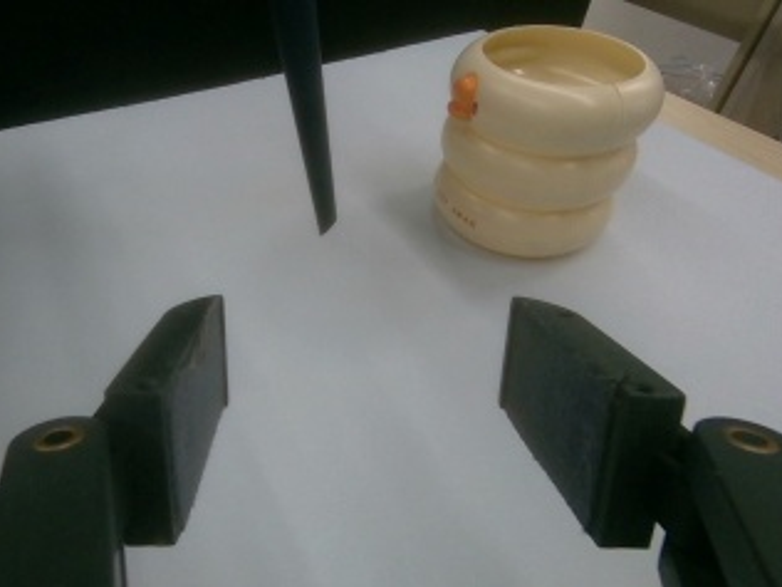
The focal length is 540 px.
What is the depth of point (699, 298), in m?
0.29
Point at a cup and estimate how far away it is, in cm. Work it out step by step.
Location: (540, 122)
Edge pixels: (443, 125), (633, 156)
Span in the image = sqrt((633 - 443)^2 + (156 - 125)^2) = 193 px
Actual span: about 9.6 cm
Depth = focal length * actual span / span in the image = 540 * 9.6 / 193 = 26.9 cm
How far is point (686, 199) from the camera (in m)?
0.35
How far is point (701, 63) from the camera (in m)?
1.85
